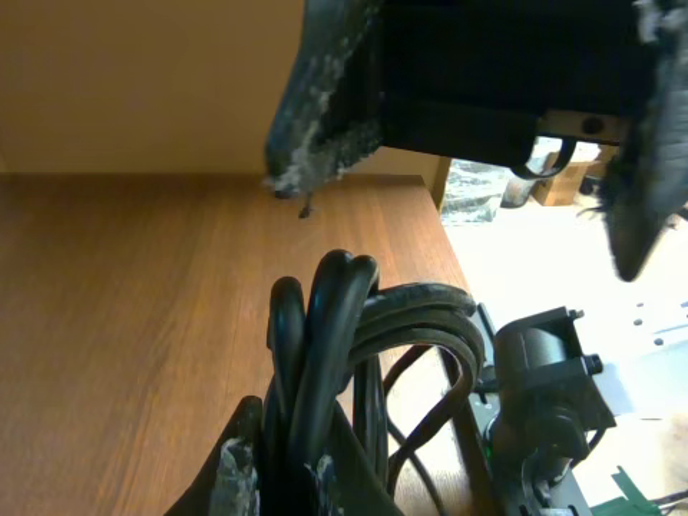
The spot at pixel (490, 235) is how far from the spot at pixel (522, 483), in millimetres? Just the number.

2082

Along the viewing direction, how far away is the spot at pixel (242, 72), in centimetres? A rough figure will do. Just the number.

74

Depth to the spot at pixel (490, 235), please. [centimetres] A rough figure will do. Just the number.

239

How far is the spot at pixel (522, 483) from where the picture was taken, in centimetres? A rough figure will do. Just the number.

41

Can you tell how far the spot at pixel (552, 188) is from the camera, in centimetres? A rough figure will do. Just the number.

255

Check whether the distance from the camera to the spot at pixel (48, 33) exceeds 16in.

yep

